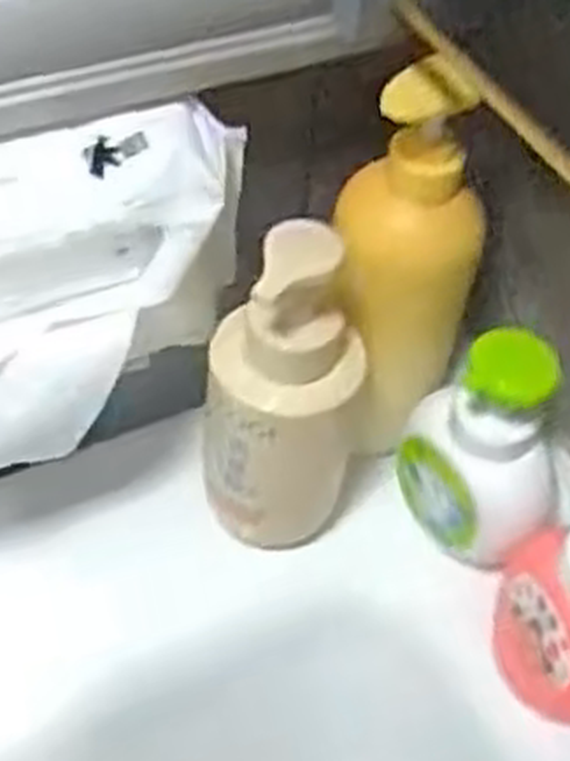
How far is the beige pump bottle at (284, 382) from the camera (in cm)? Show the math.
Edge pixels: (298, 219), (274, 548)
Physical size ~ 16.6 cm
Size in pixels = sqrt((298 - 274)**2 + (548 - 219)**2) = 330 px
Focal length ~ 1150 px
Depth = focal length * physical size / size in pixels = 1150 * 16.6 / 330 = 57.8 cm
